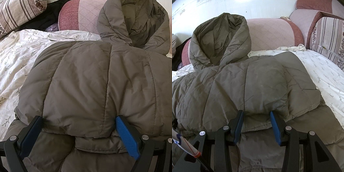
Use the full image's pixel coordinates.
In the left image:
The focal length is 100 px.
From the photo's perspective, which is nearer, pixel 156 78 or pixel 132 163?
pixel 132 163

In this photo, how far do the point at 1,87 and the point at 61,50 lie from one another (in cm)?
19.1

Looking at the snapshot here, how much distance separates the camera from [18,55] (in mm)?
292

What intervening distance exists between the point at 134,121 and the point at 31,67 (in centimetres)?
27.9

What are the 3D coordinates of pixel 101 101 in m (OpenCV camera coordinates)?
(0.016, 0.017, 0.107)

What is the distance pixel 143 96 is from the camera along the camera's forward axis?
10.7 cm

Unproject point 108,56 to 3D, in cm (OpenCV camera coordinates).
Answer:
(3.5, -4.4, 14.4)

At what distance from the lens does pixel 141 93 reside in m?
0.110

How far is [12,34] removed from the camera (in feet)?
1.162

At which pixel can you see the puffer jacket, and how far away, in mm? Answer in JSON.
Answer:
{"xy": [95, 84], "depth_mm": 116}

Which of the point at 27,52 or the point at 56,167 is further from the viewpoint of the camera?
the point at 27,52

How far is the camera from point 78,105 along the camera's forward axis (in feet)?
0.345

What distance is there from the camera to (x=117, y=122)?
10.1cm

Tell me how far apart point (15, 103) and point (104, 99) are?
0.175m

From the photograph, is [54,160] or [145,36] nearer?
[54,160]

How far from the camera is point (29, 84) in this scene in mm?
128

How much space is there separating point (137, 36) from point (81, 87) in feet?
1.071

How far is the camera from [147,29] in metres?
0.277
